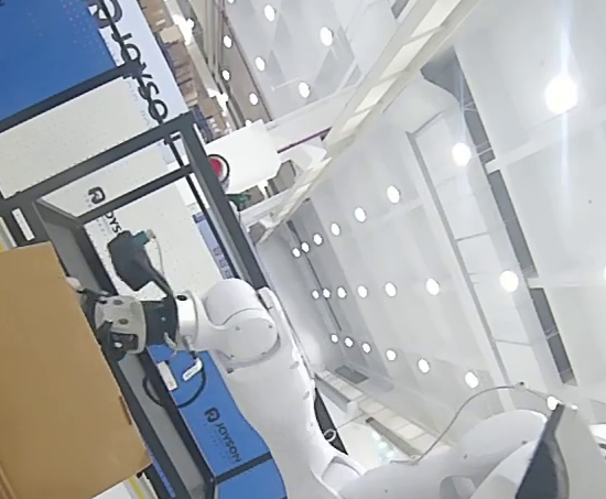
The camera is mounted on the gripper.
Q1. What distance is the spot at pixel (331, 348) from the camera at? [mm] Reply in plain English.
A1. Looking through the camera, the spot at pixel (331, 348) is about 6916 mm away.

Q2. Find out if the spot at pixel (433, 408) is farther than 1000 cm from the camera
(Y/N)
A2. N

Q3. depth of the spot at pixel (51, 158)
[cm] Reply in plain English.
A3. In this image, the depth of the spot at pixel (51, 158) is roughly 308.1 cm.

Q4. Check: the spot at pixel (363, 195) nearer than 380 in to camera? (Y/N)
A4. Y

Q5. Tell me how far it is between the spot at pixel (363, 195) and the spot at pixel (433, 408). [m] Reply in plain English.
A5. In the real scene, the spot at pixel (363, 195) and the spot at pixel (433, 408) are separated by 2.810 m, point to point.

